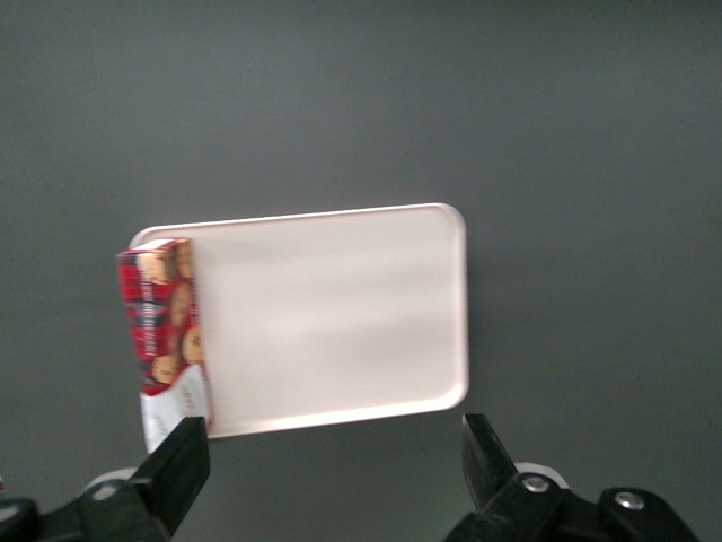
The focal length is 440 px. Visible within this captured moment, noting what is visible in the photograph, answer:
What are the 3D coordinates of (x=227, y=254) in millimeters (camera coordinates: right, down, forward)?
(-149, -24, 477)

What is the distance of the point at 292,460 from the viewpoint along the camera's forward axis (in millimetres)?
533

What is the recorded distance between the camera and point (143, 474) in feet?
0.370

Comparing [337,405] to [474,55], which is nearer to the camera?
[474,55]

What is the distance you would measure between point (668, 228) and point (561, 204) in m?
0.139

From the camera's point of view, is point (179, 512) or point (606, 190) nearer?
point (179, 512)

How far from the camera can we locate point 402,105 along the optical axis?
46.5 cm

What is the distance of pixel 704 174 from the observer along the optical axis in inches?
20.19

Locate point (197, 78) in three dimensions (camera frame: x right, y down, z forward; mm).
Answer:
(-170, -203, 444)

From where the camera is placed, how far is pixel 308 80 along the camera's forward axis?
452 millimetres

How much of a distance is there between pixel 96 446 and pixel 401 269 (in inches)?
16.20

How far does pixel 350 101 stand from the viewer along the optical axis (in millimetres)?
460

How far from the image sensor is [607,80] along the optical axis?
0.481 m

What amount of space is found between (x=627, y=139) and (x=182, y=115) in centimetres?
49.2

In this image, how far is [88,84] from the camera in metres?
0.436

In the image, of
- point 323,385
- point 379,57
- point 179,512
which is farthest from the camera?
point 323,385

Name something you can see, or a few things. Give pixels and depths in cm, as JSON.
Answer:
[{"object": "tray", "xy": [339, 316], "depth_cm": 50.3}]

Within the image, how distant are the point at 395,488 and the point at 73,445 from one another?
38.7 cm
